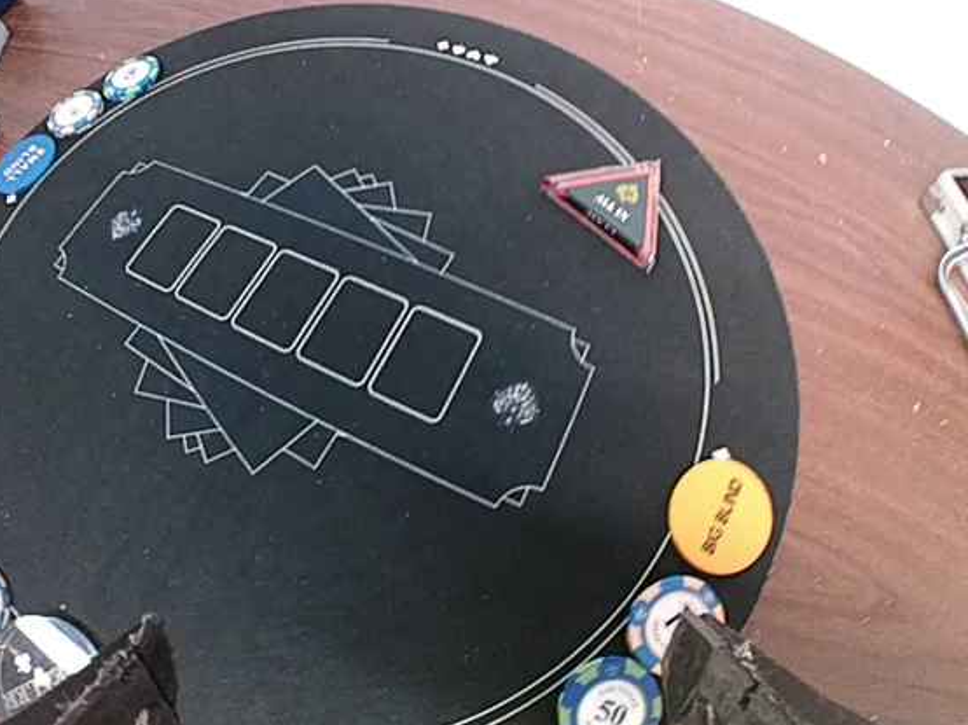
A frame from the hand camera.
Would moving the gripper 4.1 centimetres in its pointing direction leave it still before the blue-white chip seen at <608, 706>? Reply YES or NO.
YES
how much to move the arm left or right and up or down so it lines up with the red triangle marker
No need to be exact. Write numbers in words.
right ten centimetres and up four centimetres
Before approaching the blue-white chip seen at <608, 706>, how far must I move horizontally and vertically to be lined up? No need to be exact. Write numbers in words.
right seven centimetres and down eleven centimetres
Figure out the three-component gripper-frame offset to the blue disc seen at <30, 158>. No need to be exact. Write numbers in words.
left twenty-five centimetres, up seven centimetres and forward twenty-seven centimetres
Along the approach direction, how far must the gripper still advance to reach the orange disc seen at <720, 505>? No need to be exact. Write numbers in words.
eleven centimetres
